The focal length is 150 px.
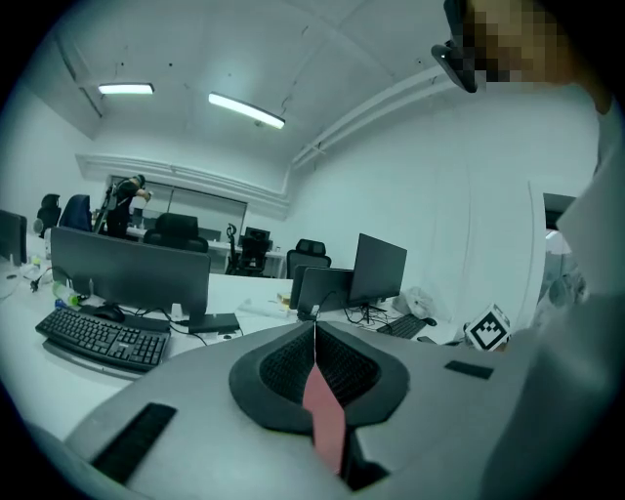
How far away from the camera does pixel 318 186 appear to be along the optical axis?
8.805 ft

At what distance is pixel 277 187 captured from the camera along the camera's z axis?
3.31m

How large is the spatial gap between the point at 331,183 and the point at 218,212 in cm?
255.5

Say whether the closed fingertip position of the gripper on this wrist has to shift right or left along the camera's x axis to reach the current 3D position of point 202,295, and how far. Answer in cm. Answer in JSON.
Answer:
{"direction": "left", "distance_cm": 42.1}

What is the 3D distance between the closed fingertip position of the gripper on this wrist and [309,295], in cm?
61.4

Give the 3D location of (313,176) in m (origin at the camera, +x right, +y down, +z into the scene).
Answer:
(-0.001, -1.559, 2.920)

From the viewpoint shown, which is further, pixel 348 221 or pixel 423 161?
pixel 348 221

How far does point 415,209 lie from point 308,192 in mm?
2233

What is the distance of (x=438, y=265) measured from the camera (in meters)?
0.98

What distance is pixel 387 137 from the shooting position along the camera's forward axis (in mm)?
1514

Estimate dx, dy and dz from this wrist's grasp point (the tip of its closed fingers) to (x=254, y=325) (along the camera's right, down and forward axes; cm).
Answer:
(-24.9, 25.4, 42.4)

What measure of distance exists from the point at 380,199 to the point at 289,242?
2.25 metres

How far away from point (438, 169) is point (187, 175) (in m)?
3.82

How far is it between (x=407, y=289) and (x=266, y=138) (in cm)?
371.4

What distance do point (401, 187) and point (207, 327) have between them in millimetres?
1837

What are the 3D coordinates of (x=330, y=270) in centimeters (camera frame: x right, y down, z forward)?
(8.4, 10.8, 73.9)

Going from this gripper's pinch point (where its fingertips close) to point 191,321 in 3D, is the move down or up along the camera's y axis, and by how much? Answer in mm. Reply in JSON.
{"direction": "down", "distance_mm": 197}

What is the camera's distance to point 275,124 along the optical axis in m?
1.76

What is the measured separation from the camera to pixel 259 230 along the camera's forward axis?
2.76m

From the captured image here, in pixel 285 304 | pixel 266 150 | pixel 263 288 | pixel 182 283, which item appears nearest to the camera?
pixel 182 283

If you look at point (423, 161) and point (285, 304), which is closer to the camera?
point (285, 304)

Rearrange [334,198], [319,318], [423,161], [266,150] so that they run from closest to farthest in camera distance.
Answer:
[319,318]
[423,161]
[334,198]
[266,150]

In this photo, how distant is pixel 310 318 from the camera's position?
2.153 ft

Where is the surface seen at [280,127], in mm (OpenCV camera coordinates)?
(-499, -1844, 1811)

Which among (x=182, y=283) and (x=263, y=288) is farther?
(x=263, y=288)

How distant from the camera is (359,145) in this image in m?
1.92

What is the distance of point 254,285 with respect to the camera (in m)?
0.98
